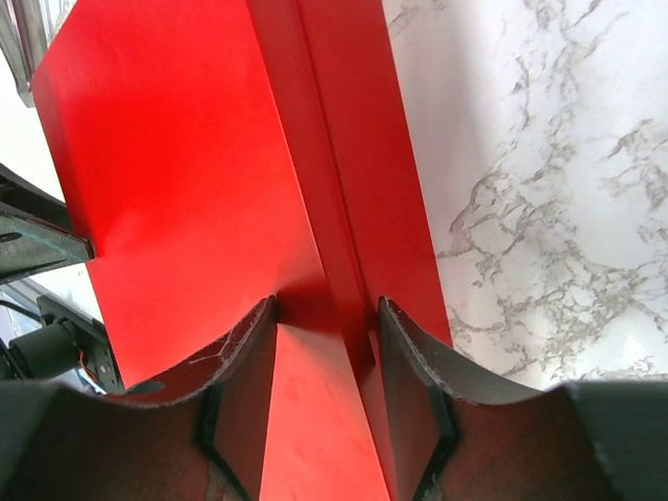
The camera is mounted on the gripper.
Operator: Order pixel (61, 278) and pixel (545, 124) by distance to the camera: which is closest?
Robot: pixel (545, 124)
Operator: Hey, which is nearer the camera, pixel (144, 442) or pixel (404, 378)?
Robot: pixel (144, 442)
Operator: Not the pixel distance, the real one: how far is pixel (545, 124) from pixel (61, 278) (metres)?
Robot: 0.56
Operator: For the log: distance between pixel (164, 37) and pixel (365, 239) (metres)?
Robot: 0.10
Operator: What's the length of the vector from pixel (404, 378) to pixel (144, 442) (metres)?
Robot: 0.06
